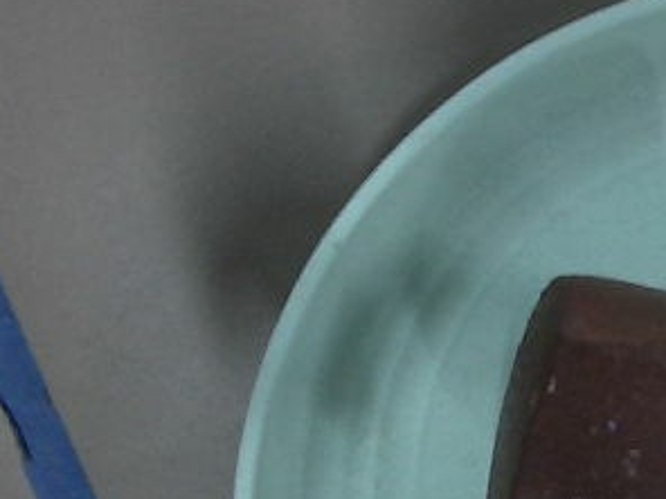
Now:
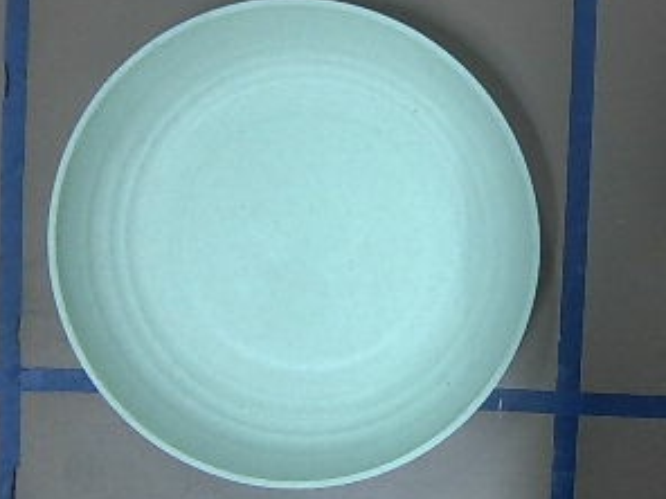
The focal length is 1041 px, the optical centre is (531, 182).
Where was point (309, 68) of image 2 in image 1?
[640, 146]
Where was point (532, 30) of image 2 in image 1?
out of view
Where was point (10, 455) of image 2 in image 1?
out of view
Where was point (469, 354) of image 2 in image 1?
out of view
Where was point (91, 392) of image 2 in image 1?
out of view
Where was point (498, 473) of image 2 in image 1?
out of view
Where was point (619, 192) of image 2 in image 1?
out of view
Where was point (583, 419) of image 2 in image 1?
out of view
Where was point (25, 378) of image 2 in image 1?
out of view
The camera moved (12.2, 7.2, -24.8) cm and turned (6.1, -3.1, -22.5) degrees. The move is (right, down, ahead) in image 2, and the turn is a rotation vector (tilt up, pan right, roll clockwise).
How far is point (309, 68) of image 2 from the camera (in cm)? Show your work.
Same point in image 1: (640, 146)
Lens distortion: small
Without the rotation = (640, 146) rotated by (-6.1, 3.1, 22.5) degrees = (680, 310)
Parallax in x = 680 - 309 = 371 px
Pixels from centre = 680 - 531 = 149 px
Depth = (focal length * move right - pixels from centre * move ahead) / parallax = (1041 * 12.2 - 149 * (-24.8)) / 371 = (12700.2 - (-3695.2)) / 371 = 16395.4 / 371 = 44.2 cm
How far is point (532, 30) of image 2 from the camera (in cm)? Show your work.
Same point in image 1: out of view, so can't triangulate
Depth by eye ~ 44.6 cm
